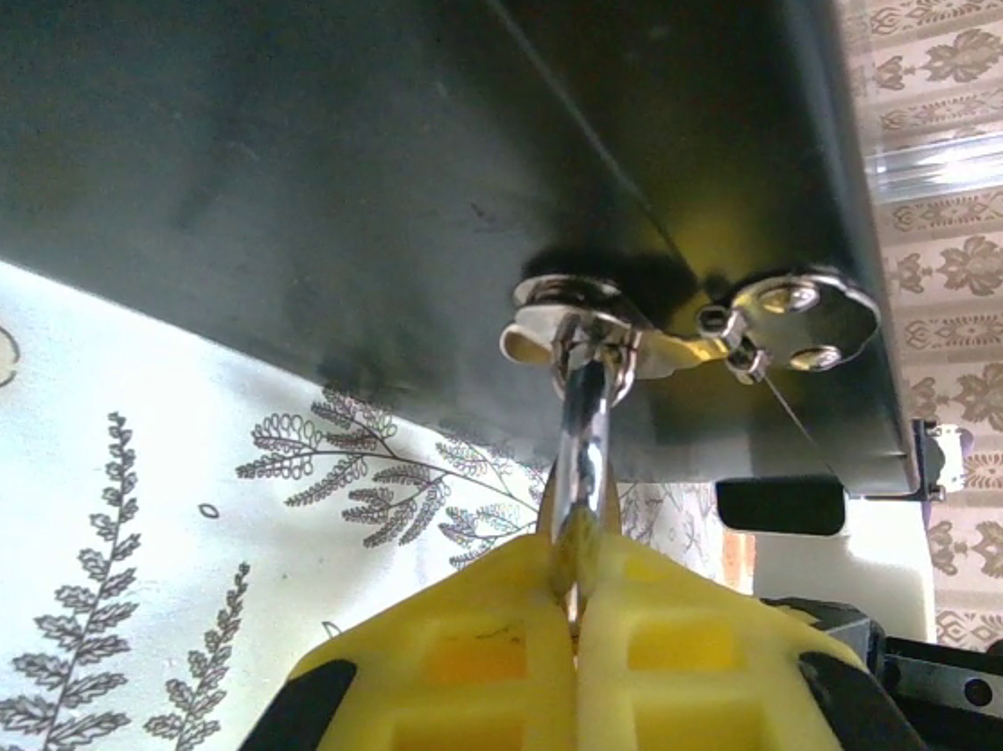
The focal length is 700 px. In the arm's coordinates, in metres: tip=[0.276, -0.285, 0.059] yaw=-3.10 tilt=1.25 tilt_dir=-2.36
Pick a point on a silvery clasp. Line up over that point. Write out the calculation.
Silvery clasp: pixel (791, 311)
Where the gripper would land: (326, 566)
Error right in the picture ≈ -0.012 m (measured parallel to the ground, though from here the point appears right of the landing spot)
Error up in the picture ≈ 0.031 m
Picture right, in the arm's axes = (cos(yaw), sin(yaw)) = (cos(-3.10), sin(-3.10)) = (-0.999, -0.042)
Picture up, in the arm's axes = (-sin(yaw), cos(yaw)) = (0.042, -0.999)
Move = error right × picture right + error up × picture up = -0.012 × (-0.999, -0.042) + 0.031 × (0.042, -0.999) = (0.013, -0.030) m
Target = tip + move = (0.276, -0.285) + (0.013, -0.030) = (0.289, -0.315) m
Distance to move = √(0.013² + (-0.030)²) = 0.033 m
Lined up before the move (within 0.02 m)? 0.033 ≥ 0.02, so no
